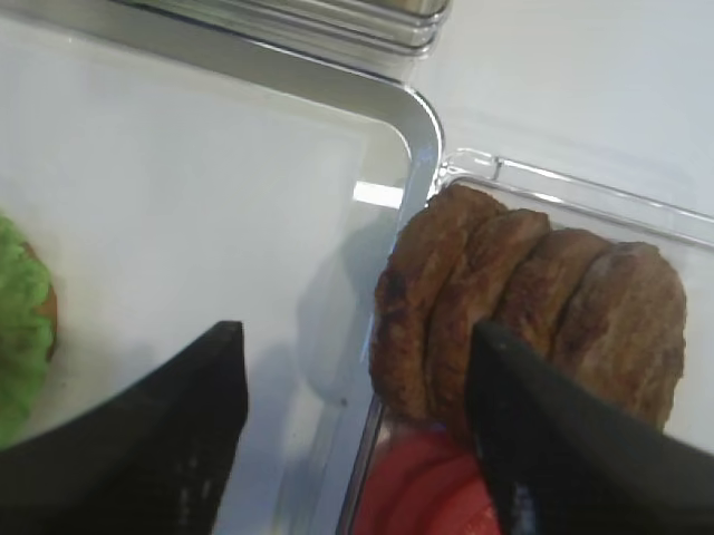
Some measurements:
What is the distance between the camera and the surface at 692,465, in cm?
6.4 centimeters
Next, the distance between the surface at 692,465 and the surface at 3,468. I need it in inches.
3.1 inches
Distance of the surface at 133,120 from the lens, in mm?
242 millimeters
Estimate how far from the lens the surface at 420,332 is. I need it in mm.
172 millimeters
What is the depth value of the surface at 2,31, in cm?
24.2 centimeters
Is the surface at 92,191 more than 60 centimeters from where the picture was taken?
nope
